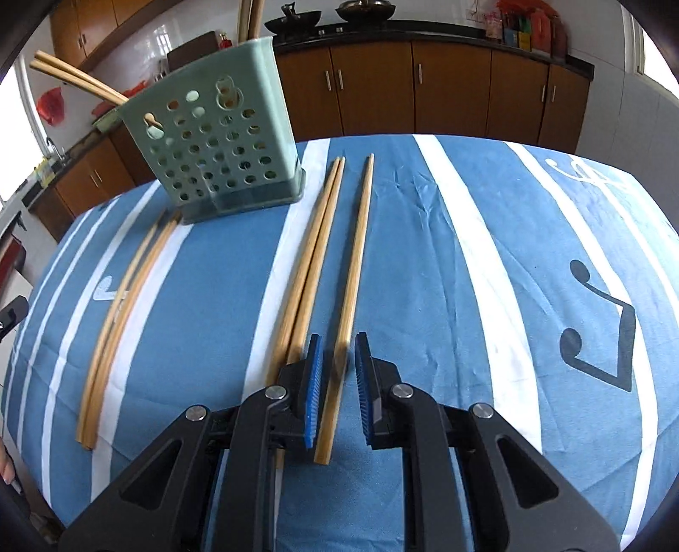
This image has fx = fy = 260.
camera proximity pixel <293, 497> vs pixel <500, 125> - Pixel <293, 497>.
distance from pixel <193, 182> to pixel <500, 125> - 60in.
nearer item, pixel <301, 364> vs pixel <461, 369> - Pixel <301, 364>.
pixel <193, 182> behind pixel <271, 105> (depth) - 2in.
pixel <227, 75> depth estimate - 5in.
